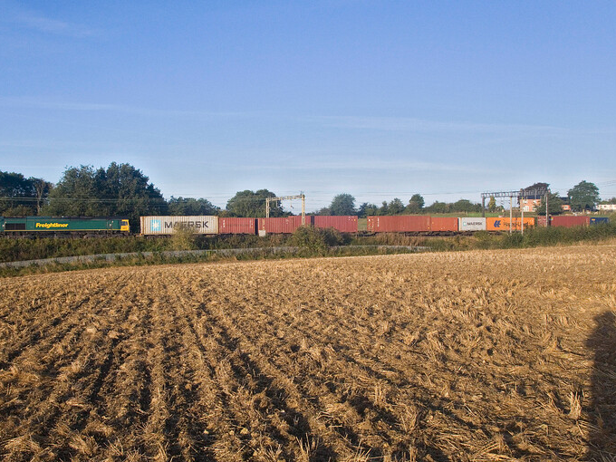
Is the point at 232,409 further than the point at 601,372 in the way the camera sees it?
No

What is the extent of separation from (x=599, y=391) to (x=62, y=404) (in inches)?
248

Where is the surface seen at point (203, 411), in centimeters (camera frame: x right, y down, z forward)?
(-116, 200, 524)

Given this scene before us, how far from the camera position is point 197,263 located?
28.4 m

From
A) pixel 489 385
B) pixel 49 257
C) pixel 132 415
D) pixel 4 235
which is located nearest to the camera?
pixel 132 415

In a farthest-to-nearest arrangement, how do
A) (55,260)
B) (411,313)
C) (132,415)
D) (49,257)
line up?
(49,257) > (55,260) > (411,313) > (132,415)

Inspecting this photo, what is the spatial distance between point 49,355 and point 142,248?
35141 millimetres

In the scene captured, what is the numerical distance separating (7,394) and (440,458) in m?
5.09

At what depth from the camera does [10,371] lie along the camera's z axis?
657 cm

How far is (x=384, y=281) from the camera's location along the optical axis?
54.3 feet

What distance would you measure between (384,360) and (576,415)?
2.62m

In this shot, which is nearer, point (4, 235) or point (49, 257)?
point (49, 257)

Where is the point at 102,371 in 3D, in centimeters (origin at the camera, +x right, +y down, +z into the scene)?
(-292, 201, 670)

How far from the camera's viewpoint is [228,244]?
135ft

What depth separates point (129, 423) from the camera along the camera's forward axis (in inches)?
194

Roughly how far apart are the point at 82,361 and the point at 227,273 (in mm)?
12884

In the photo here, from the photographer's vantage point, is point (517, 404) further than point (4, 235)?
No

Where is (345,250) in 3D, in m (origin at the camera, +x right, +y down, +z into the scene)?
(2.85, 1.51, 36.94)

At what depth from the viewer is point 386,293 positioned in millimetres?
13580

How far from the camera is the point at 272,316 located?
10.5m

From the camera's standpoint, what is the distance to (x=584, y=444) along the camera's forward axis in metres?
4.56

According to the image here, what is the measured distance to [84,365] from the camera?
6917 mm

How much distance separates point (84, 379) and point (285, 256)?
87.0 ft
